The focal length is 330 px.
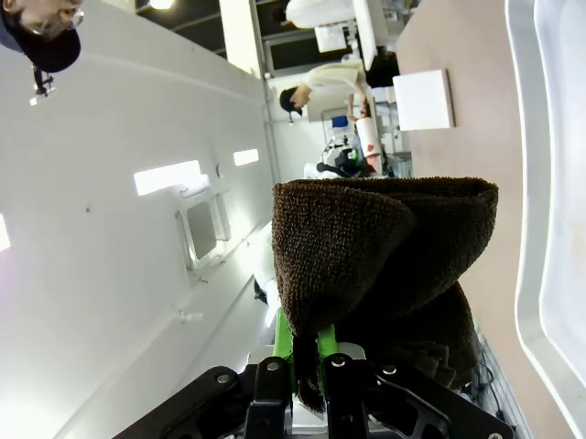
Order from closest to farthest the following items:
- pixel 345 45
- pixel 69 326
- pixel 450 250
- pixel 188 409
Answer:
pixel 188 409 → pixel 450 250 → pixel 69 326 → pixel 345 45

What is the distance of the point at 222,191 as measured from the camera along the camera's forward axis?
3.945 metres

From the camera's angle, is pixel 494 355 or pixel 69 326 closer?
pixel 494 355

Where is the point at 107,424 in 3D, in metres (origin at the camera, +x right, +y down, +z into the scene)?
(-1.160, 1.245, 1.602)

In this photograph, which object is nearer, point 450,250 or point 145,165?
point 450,250

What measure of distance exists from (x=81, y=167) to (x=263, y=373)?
218.0cm

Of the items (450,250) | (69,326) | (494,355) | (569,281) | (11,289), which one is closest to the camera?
(450,250)

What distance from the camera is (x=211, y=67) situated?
3920 mm

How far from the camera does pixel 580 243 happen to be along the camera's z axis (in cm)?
20.4

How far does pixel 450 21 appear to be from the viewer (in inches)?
16.61

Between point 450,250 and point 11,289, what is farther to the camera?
point 11,289

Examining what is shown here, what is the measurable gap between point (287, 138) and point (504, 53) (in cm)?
578.3

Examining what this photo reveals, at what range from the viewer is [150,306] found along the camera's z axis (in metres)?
2.337

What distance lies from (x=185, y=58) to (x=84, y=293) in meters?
2.753

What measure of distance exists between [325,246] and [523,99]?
264 mm

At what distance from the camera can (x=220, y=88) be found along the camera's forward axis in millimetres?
4184

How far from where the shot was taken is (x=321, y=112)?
5.519 meters

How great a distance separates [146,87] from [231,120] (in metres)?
1.967

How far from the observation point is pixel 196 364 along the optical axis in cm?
281.1

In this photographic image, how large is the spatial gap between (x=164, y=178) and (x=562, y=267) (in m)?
2.894

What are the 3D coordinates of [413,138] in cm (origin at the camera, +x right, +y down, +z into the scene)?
(36.6, -26.7, 94.2)

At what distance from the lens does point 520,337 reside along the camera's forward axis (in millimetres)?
273

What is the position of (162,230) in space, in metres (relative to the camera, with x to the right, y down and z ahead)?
(-1.081, 0.027, 2.642)
